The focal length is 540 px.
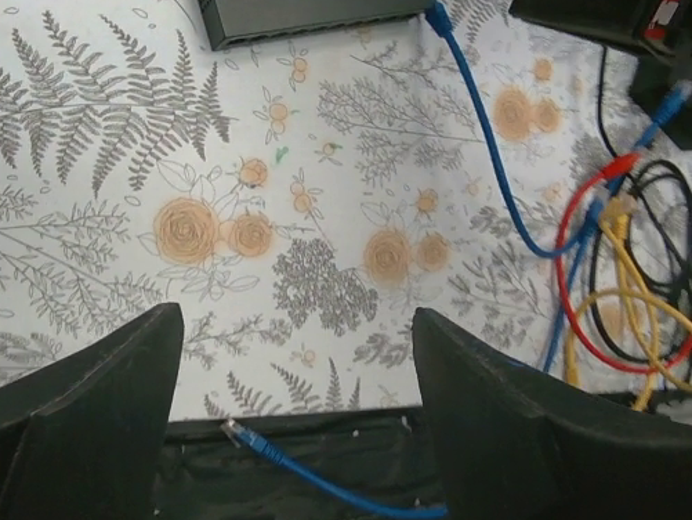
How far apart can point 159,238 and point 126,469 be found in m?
0.224

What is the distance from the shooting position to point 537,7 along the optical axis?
29.2 cm

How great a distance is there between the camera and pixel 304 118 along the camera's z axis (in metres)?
0.357

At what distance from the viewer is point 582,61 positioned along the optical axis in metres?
0.502

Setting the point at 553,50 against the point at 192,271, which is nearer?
the point at 192,271

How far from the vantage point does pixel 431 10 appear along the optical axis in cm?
38.3

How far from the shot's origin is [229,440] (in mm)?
336

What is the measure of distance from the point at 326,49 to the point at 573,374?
347 millimetres

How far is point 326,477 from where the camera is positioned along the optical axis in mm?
373

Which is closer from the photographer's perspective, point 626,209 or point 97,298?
point 97,298

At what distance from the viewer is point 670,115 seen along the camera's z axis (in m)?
0.541

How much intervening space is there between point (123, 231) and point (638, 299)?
46.8cm

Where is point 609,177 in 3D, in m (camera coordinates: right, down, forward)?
(0.234, -0.073, 0.500)

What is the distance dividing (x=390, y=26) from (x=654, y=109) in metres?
0.309

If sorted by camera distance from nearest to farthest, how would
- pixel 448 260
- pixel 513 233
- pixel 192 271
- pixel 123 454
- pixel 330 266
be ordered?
pixel 123 454, pixel 192 271, pixel 330 266, pixel 448 260, pixel 513 233

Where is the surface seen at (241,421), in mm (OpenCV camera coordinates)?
(-66, 101, 338)

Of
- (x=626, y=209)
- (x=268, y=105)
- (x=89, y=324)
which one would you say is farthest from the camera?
(x=626, y=209)

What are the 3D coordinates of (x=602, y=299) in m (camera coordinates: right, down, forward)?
(0.237, 0.036, 0.521)

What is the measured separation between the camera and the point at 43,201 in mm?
276

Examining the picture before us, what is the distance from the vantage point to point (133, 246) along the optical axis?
0.301 m

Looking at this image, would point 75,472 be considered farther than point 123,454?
No

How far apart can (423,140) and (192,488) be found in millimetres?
287

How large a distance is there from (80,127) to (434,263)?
26.0 centimetres
